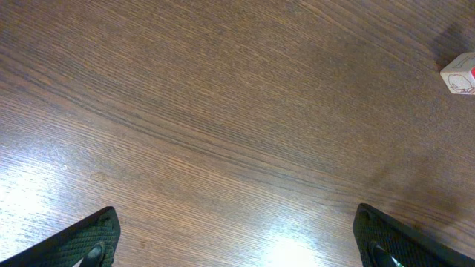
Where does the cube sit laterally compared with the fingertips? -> It comes to 214 millimeters right.
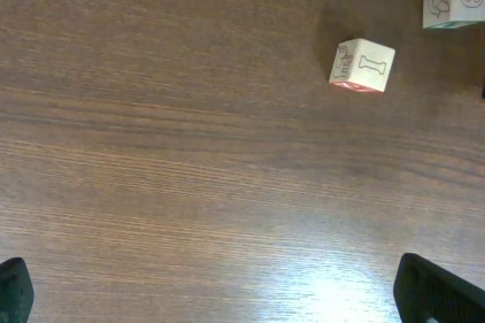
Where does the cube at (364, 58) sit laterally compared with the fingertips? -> It comes to 103 millimeters right.
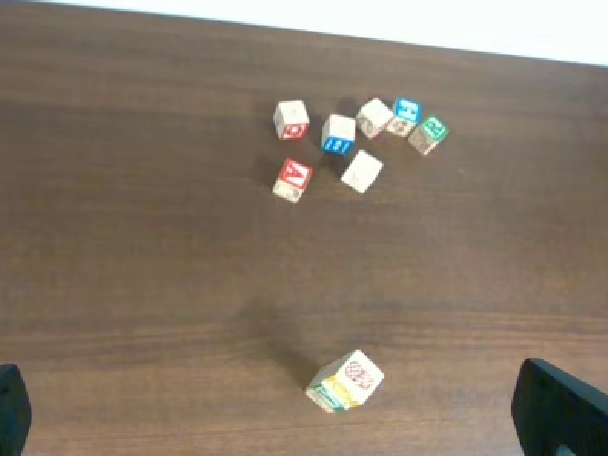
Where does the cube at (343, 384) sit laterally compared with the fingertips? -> It comes to 54 millimeters right.
